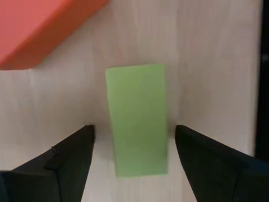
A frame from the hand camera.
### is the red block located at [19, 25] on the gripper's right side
no

